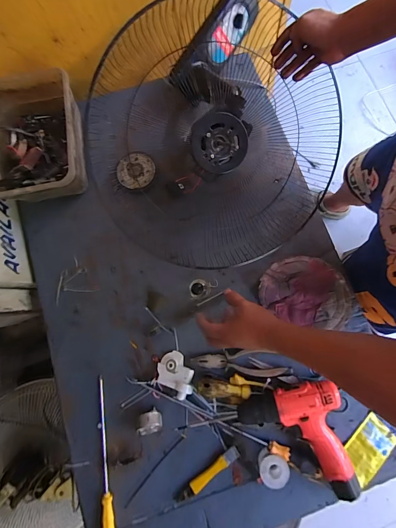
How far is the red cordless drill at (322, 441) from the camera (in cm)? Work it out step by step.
Opposite edges: (242, 403), (360, 495)
Physical size across the line of sight ≈ 27.5 cm
Apparent size = √((360 - 242)² + (495 - 403)²) = 150 px
Focal length ≈ 300 px
Depth = focal length × physical size / apparent size = 300 × 27.5 / 150 = 55.0 cm
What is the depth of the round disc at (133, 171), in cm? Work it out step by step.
Opposite edges: (115, 171), (156, 171)
Physical size across the line of sight ≈ 9.4 cm
Apparent size = 156 - 115 = 41 px
Depth = focal length × physical size / apparent size = 300 × 9.4 / 41 = 68.8 cm
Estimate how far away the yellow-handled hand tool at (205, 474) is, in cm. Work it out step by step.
Opposite edges: (177, 501), (237, 449)
Physical size across the line of sight ≈ 14.8 cm
Apparent size = √((237 - 177)² + (501 - 449)²) = 79 px
Depth = focal length × physical size / apparent size = 300 × 14.8 / 79 = 56.2 cm
